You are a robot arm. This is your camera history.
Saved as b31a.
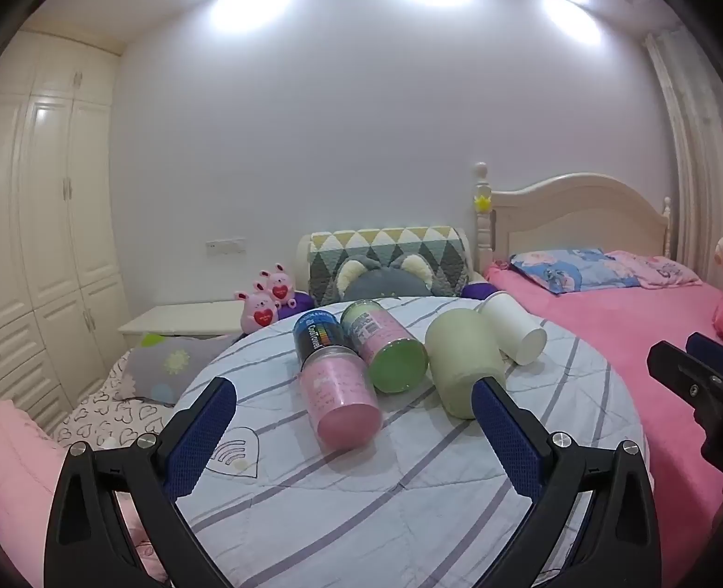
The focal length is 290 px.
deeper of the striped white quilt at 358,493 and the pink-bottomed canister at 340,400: The pink-bottomed canister
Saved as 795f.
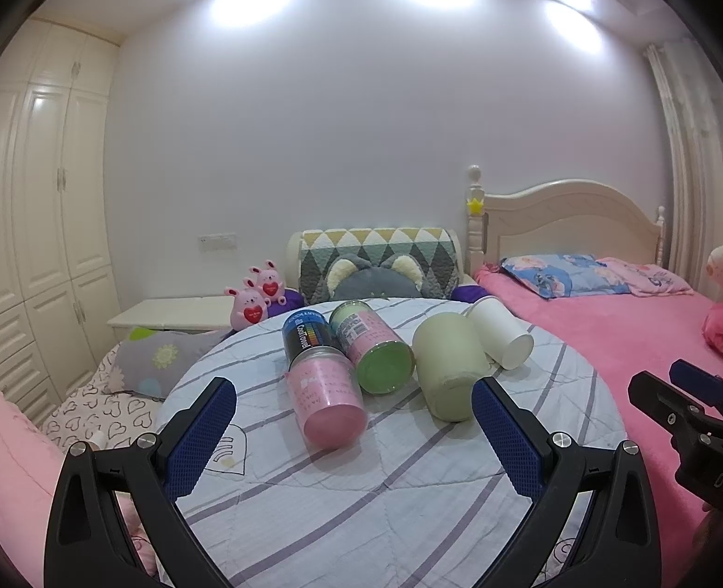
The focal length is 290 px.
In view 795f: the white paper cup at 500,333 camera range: 31.6 cm
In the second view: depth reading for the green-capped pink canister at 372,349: 27.6 cm
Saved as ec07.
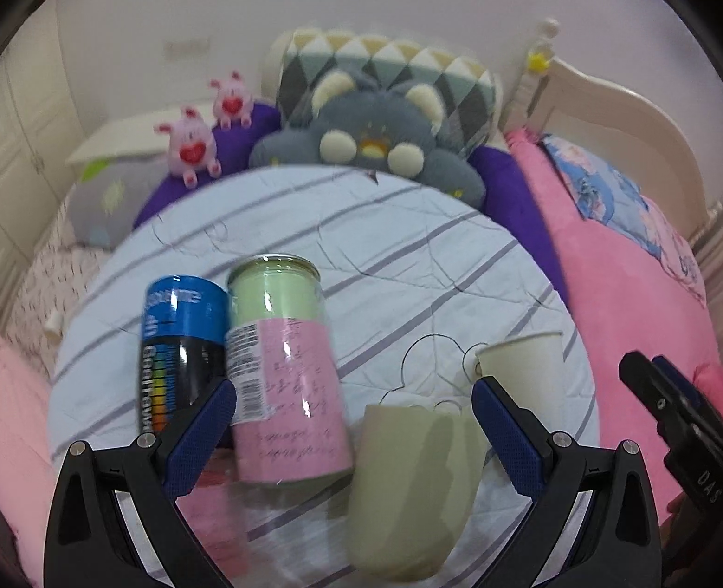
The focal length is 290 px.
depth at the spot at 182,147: 42.7 cm
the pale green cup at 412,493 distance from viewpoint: 11.4 cm
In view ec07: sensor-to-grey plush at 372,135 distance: 65.7 cm
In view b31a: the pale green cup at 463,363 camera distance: 23.7 cm
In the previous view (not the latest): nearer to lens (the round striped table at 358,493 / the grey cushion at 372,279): The round striped table
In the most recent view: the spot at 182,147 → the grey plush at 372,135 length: 45.9 cm
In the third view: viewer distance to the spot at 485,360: 18.8 cm
